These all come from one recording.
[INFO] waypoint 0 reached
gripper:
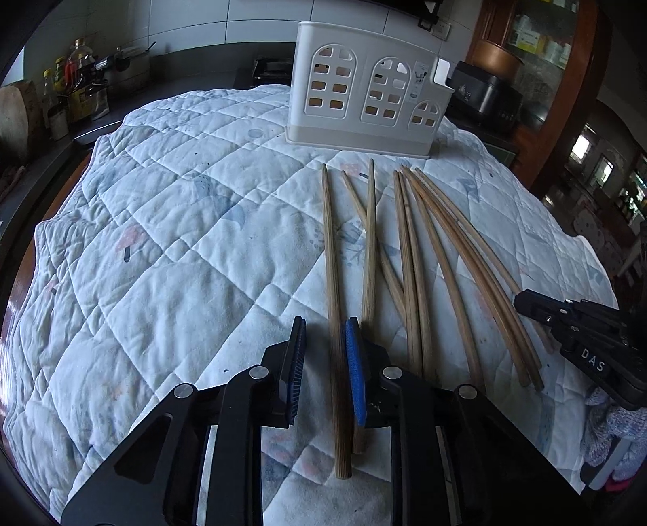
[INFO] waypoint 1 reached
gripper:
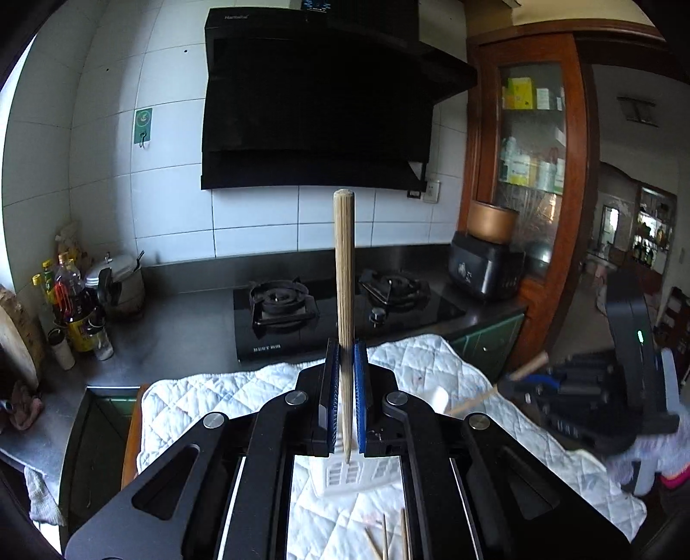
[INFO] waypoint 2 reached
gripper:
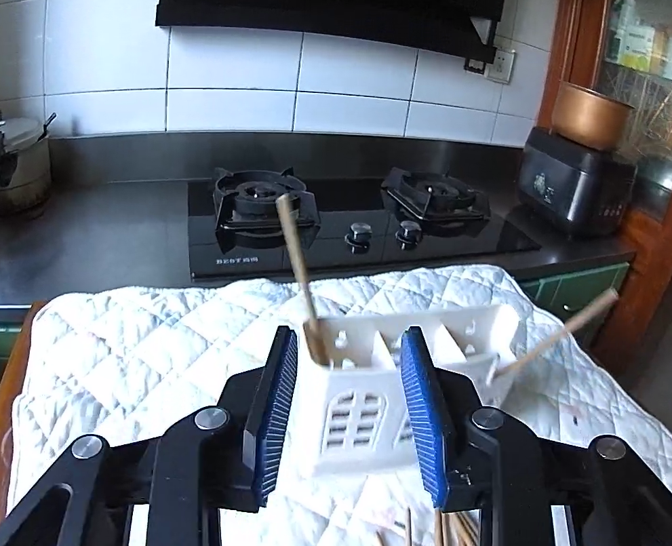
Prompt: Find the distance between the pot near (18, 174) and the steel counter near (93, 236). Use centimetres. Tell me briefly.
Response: Best guess: 23.9 cm.

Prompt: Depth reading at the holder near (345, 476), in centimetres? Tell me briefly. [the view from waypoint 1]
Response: The holder near (345, 476) sits about 26.5 cm away.

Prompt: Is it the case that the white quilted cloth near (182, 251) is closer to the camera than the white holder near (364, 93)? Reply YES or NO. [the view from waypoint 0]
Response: YES.

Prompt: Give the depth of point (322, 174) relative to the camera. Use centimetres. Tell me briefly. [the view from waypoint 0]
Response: Around 21.8 cm.

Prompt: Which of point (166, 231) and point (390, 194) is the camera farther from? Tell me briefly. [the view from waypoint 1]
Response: The farther one is point (390, 194).

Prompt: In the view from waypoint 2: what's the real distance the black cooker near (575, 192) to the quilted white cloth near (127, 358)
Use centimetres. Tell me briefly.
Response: 99.8 cm

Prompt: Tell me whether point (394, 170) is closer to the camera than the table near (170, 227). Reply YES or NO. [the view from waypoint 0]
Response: NO.

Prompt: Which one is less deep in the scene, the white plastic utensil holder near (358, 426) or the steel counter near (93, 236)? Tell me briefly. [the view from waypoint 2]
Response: The white plastic utensil holder is nearer the lens.

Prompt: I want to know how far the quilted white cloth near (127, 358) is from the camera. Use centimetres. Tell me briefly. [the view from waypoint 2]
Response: Estimated at 43.6 cm.

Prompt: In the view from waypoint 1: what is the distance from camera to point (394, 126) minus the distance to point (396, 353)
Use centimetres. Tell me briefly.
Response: by 28.0 cm

